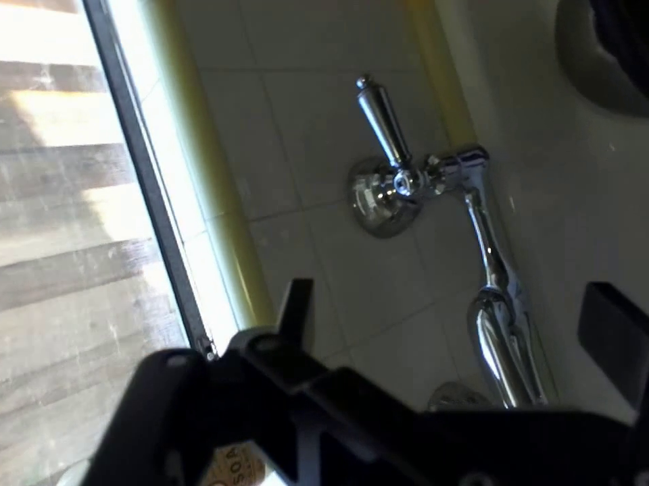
The chrome tap seen at [500, 331] has a depth from the camera of 322 millimetres.
As the crow flies, the spot at pixel [19, 244] to the chrome tap seen at [500, 331] is 1566 millimetres.
Seen from the camera, of the spot at pixel [539, 258] and the spot at pixel [496, 302] the further one is the spot at pixel [539, 258].
The spot at pixel [57, 323] sits 1533 millimetres from the camera.
From the lens, the spot at pixel [299, 167] is about 380 millimetres away.
